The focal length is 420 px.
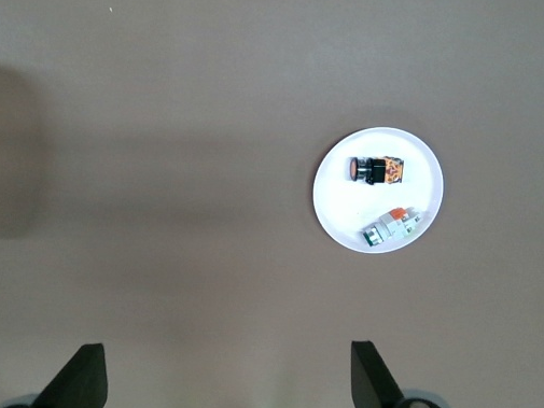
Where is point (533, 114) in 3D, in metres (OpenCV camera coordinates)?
(0.366, -0.125, 0.591)

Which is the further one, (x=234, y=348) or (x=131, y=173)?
(x=234, y=348)

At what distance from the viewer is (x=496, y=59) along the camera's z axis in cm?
57.1

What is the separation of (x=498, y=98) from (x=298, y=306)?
1.370ft

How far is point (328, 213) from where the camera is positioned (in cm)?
61.5

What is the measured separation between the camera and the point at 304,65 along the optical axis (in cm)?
56.9

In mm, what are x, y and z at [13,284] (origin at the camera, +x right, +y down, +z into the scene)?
(-413, 129, 647)

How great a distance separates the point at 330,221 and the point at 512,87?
1.018 feet

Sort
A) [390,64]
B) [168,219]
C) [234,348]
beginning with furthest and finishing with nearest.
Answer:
1. [234,348]
2. [168,219]
3. [390,64]

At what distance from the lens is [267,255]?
0.639m

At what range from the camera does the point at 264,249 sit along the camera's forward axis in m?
0.637

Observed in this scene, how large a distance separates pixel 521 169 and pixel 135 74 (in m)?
0.567

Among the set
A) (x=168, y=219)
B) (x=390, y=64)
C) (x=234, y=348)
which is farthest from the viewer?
(x=234, y=348)

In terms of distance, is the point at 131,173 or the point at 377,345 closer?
the point at 131,173

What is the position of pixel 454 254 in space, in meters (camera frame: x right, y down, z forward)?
(0.276, 0.077, 0.642)

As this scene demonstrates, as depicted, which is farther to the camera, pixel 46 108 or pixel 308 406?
pixel 308 406

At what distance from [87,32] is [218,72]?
185mm

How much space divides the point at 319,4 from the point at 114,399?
70.3 centimetres

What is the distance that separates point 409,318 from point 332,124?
0.332m

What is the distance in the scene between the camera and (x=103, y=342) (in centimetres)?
67.4

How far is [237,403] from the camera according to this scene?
70.7cm

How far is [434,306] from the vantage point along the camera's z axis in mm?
664

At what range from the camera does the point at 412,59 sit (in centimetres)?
57.0
